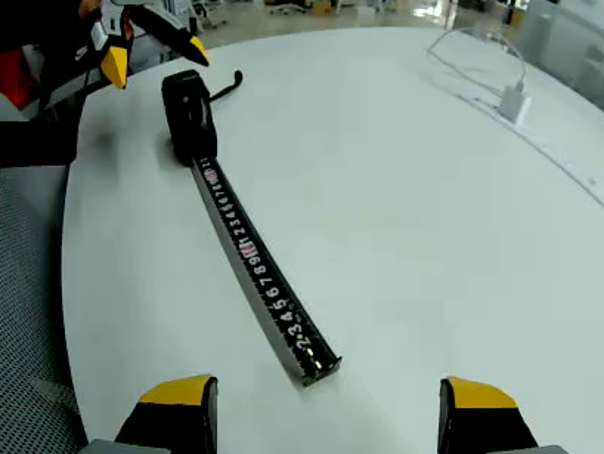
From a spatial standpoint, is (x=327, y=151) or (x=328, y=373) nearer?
(x=328, y=373)

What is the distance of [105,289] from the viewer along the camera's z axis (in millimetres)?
213

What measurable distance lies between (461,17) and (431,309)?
208.22 inches

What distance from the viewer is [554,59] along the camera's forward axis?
0.696 metres

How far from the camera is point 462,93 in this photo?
0.428 meters

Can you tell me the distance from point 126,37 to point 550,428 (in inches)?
20.53

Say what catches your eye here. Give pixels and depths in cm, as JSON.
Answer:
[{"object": "blade", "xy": [259, 271], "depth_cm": 21.3}]

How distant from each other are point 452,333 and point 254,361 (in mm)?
132

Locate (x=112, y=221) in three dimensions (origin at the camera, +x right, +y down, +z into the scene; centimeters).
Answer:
(-18.1, -0.5, 26.1)

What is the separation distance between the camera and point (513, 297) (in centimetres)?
19.9

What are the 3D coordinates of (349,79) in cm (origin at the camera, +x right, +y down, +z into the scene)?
(6.9, -22.7, 43.9)

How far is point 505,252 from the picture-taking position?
8.97 inches

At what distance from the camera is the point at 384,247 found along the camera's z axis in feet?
0.771

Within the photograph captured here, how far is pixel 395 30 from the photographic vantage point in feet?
2.259

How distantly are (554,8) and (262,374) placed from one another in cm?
129.1

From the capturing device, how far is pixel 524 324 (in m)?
0.184

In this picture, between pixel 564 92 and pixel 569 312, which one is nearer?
pixel 569 312
